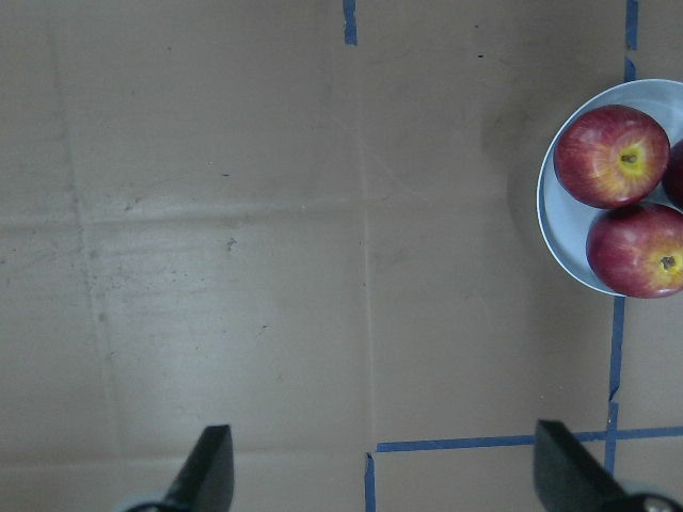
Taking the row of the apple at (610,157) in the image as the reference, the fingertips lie below it.
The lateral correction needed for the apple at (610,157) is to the right.
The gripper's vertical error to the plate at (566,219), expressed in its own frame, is 6.3cm up.
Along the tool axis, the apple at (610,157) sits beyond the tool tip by 21.5cm.
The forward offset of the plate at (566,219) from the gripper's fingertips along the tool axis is 28.2cm.
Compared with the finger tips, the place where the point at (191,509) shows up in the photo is lower.
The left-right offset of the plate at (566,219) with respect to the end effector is 18.0cm right.
